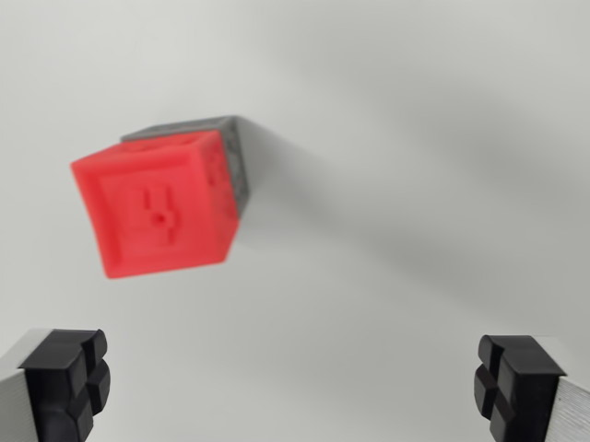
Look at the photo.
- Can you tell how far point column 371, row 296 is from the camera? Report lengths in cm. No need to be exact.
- Approximately 33 cm
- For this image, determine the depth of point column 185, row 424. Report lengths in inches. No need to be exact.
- Approximately 14 in
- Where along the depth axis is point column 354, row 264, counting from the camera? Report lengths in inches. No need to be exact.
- Approximately 13 in
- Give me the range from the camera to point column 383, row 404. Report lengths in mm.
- Approximately 357 mm
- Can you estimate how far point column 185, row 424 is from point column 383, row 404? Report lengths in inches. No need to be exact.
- Approximately 6 in
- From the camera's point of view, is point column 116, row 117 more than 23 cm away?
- Yes
